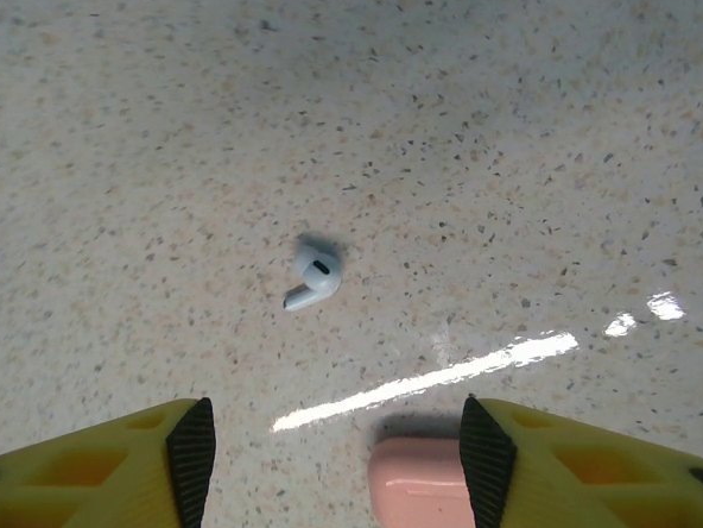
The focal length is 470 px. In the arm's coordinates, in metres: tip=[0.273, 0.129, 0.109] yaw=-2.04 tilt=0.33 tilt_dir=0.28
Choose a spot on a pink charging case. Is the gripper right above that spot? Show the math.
Pink charging case: pixel (417, 489)
Where the gripper would land: (390, 282)
Gap right in the image ~ 0.013 m
Gap up in the image ~ -0.088 m
Image right, in the arm's axes = (cos(yaw), sin(yaw)) = (cos(-2.04), sin(-2.04)) = (-0.452, -0.892)
Image up, in the arm's axes = (-sin(yaw), cos(yaw)) = (0.892, -0.452)
Move = gap right * image right + gap up * image up = 0.013 * (-0.452, -0.892) + (-0.088) * (0.892, -0.452) = (-0.084, 0.028) m
New position = tip + move = (0.273, 0.129) + (-0.084, 0.028) = (0.189, 0.157) m
Distance to move = sqrt((-0.084)**2 + 0.028**2) = 0.089 m
Lined up (within 0.02 m)? 0.089 >= 0.02, so no
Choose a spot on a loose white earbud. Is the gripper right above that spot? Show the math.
Loose white earbud: pixel (314, 278)
Where the gripper would land: (390, 282)
Gap right in the image ~ -0.029 m
Gap up in the image ~ 0.002 m
Image right, in the arm's axes = (cos(yaw), sin(yaw)) = (cos(-2.04), sin(-2.04)) = (-0.452, -0.892)
Image up, in the arm's axes = (-sin(yaw), cos(yaw)) = (0.892, -0.452)
Move = gap right * image right + gap up * image up = -0.029 * (-0.452, -0.892) + 0.002 * (0.892, -0.452) = (0.015, 0.025) m
New position = tip + move = (0.273, 0.129) + (0.015, 0.025) = (0.288, 0.154) m
Distance to move = sqrt(0.015**2 + 0.025**2) = 0.029 m
Lined up (within 0.02 m)? 0.029 >= 0.02, so no
